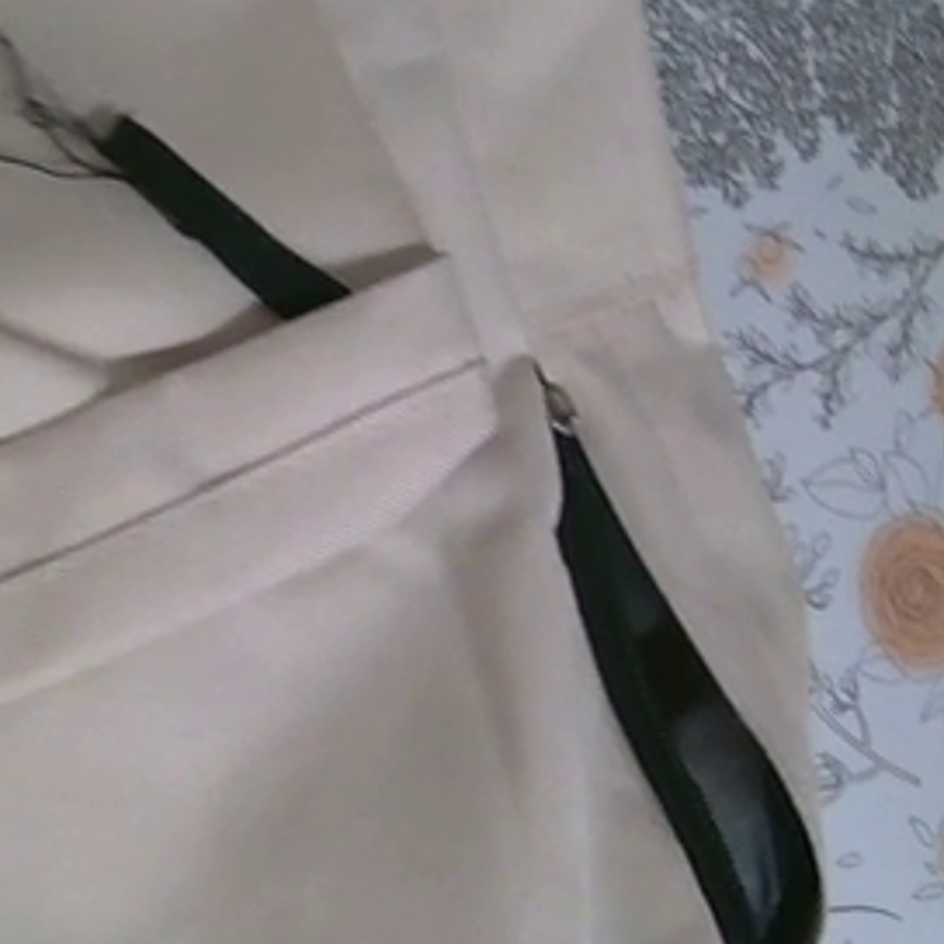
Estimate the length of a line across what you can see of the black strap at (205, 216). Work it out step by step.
Actual span: about 4.7 cm
Endpoints: (98, 131), (320, 308)
Span in the image = sqrt((320 - 98)^2 + (308 - 131)^2) = 284 px
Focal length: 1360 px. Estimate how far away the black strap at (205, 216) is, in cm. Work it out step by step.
Depth = focal length * actual span / span in the image = 1360 * 4.7 / 284 = 22.5 cm
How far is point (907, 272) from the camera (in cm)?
33.9
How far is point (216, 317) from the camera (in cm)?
22.9
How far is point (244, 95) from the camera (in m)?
0.238
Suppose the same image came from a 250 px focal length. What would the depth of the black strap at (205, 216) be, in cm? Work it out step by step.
Depth = focal length * actual span / span in the image = 250 * 4.7 / 284 = 4.1 cm
